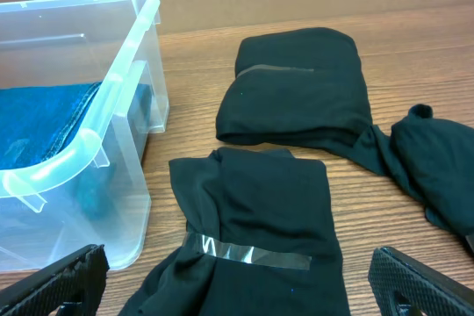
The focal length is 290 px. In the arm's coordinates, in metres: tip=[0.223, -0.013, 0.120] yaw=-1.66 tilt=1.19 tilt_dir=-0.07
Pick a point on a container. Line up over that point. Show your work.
Container: pixel (66, 203)
Spot straight below the gripper: below the picture
Gap right in the picture ≈ -0.099 m
Gap up in the picture ≈ 0.050 m
Picture right, in the arm's axes = (cos(yaw), sin(yaw)) = (cos(-1.66), sin(-1.66)) = (-0.089, -0.996)
Picture up, in the arm's axes = (-sin(yaw), cos(yaw)) = (0.996, -0.089)
Move = gap right × picture right + gap up × picture up = -0.099 × (-0.089, -0.996) + 0.050 × (0.996, -0.089) = (0.059, 0.094) m
Target = tip + move = (0.223, -0.013) + (0.059, 0.094) = (0.282, 0.081) m
Distance to move = √(0.059² + 0.094²) = 0.111 m
Lined up to begin with (within 0.02 m)? 0.111 ≥ 0.02, so no
